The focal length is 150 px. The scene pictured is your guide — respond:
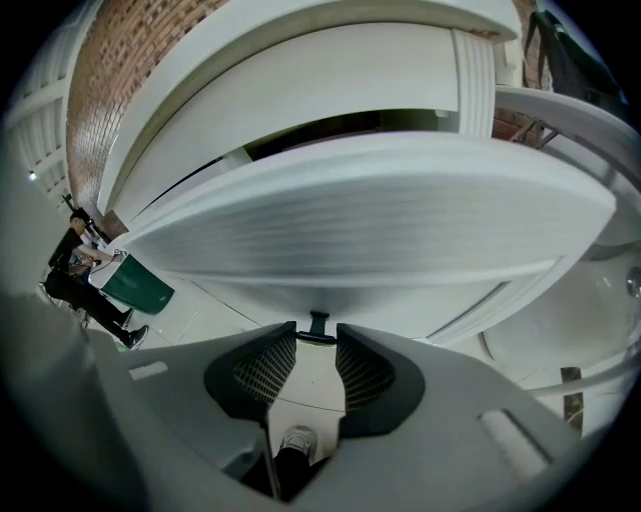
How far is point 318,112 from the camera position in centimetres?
13.9

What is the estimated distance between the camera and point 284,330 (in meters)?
0.091

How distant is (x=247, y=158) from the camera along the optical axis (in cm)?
19.6

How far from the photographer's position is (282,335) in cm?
8.7

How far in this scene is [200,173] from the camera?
0.210 m

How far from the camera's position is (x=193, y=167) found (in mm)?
200

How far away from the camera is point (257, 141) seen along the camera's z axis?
17.9 cm

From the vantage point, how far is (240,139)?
0.553 ft

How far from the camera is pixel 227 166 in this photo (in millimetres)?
203
